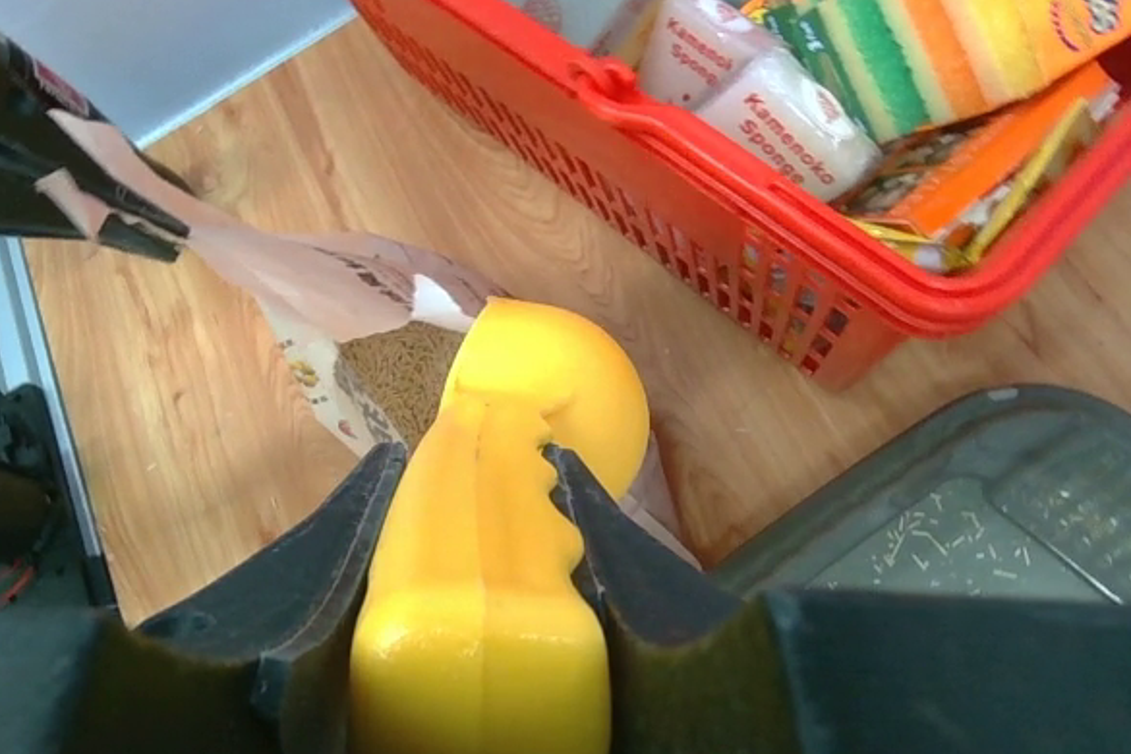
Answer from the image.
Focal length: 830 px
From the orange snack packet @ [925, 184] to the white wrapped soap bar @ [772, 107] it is 7 centimeters.
